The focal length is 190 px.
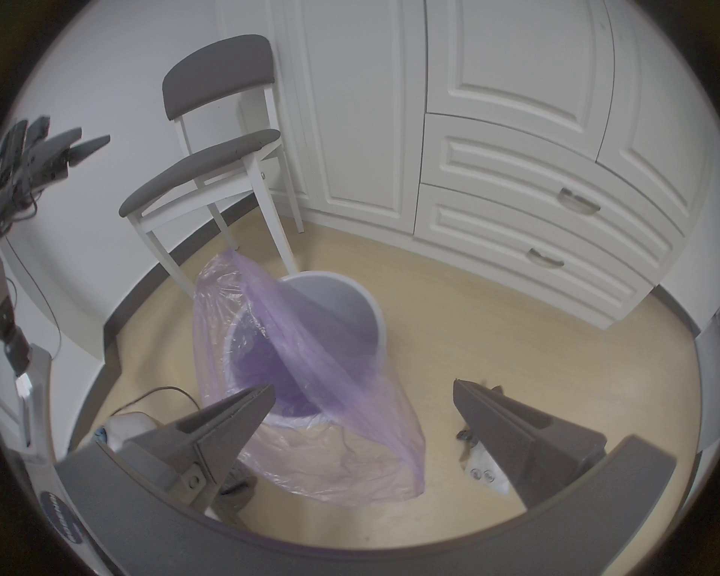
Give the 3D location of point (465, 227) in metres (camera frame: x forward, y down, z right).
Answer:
(0.498, -0.173, 0.300)

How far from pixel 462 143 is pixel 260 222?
971 mm

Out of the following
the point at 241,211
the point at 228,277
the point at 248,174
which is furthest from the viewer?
the point at 241,211

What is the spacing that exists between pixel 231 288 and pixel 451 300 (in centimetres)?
54.5

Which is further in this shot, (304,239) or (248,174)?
(304,239)

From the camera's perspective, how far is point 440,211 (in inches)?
20.09

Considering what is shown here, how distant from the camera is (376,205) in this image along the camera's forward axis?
61.9 cm

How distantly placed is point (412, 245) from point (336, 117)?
47.6 centimetres

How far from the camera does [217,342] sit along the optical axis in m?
0.229

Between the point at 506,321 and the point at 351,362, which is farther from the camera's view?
the point at 506,321

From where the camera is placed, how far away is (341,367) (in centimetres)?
19.4

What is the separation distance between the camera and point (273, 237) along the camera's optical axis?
424 mm

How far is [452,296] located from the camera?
554mm

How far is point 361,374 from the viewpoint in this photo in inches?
7.88

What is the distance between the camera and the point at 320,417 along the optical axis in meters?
0.176

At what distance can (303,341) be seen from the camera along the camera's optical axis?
19.8 centimetres

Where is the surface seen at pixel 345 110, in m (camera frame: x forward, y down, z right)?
(0.418, -0.490, -0.040)

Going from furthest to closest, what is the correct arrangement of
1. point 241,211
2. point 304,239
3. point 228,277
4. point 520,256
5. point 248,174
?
point 241,211 → point 304,239 → point 520,256 → point 248,174 → point 228,277

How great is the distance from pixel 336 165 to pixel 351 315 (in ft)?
1.676

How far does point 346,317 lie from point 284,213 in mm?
806

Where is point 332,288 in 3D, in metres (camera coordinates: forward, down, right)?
(0.326, 0.000, -0.047)

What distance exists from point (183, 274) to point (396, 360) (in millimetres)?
637

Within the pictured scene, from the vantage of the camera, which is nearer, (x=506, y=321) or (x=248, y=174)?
(x=248, y=174)
